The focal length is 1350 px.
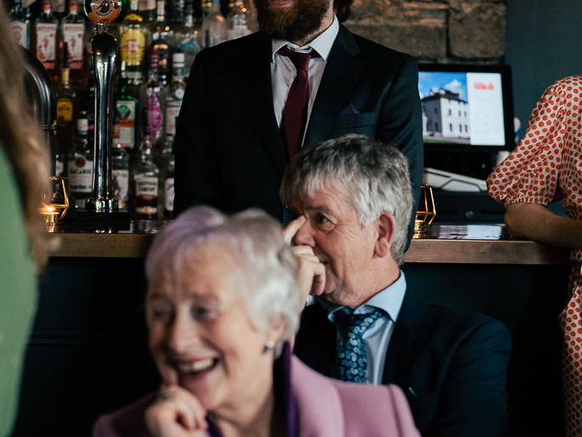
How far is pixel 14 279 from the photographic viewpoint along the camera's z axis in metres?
1.31

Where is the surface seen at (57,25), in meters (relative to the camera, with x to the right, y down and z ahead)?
(-0.89, -0.73, 5.16)

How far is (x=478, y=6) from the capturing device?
573 cm

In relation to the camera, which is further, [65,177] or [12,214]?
[65,177]

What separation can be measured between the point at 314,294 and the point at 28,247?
115 cm

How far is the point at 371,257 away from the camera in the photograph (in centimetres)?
244

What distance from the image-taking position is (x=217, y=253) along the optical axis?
5.76 ft

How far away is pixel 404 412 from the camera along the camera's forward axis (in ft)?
6.05

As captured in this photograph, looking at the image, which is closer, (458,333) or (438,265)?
(458,333)

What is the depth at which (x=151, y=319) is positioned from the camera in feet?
5.90

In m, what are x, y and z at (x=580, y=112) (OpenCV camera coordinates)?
(0.63, -0.23, 3.00)

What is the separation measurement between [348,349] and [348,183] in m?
0.31

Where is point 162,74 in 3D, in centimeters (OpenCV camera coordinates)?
(-46, -51, 488)

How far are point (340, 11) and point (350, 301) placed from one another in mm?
1270

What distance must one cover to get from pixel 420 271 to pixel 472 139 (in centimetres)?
232

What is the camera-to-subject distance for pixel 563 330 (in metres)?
2.96

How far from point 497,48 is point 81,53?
177cm

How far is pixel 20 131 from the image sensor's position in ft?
4.52

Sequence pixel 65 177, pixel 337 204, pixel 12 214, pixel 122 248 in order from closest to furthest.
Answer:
pixel 12 214 < pixel 337 204 < pixel 122 248 < pixel 65 177

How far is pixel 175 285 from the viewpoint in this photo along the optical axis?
5.77ft

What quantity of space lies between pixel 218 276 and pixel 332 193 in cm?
70

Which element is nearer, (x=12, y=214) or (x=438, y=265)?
(x=12, y=214)

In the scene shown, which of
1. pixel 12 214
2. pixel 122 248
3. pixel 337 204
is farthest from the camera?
pixel 122 248
